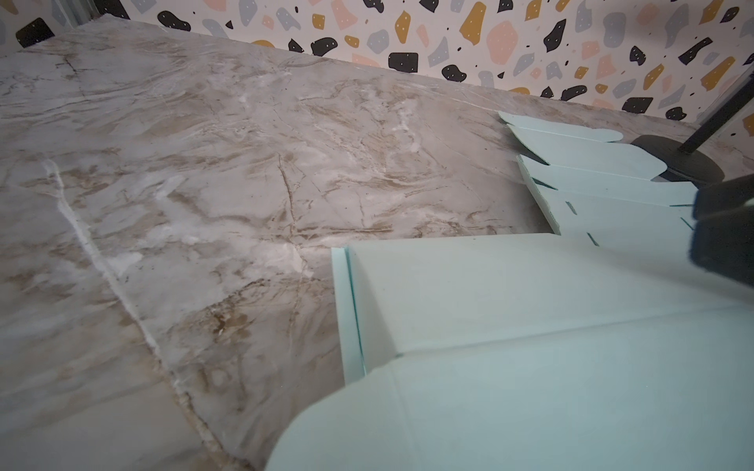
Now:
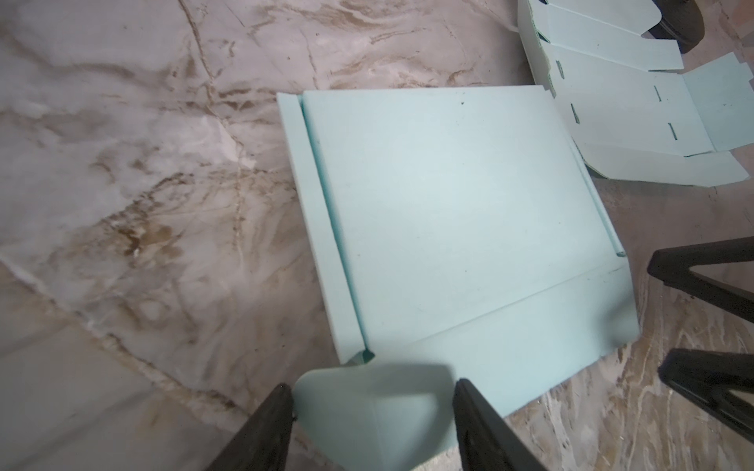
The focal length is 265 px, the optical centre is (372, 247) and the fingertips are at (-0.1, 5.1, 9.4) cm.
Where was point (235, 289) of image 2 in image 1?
[281, 369]
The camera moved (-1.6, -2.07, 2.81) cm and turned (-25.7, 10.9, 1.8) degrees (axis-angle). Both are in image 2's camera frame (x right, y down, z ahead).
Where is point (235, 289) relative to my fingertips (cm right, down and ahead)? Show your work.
Match in image 1: (281, 369)
Lens distortion: small, but non-square pixels can throw off triangulation
Estimated depth ≈ 12.1 cm
Right of the camera = (x − centre x) × depth ÷ focal length = (235 − 372) × 12.1 ÷ 265 = -6.3 cm
Down from the camera = (y − centre y) × depth ÷ focal length = (289 − 247) × 12.1 ÷ 265 = 1.9 cm
From the fingertips = (right, down, depth) − fingertips = (-6.3, 1.9, 12.1) − (-0.1, 5.1, 9.4) = (-6.2, -3.2, 2.7) cm
Between the fingers? no
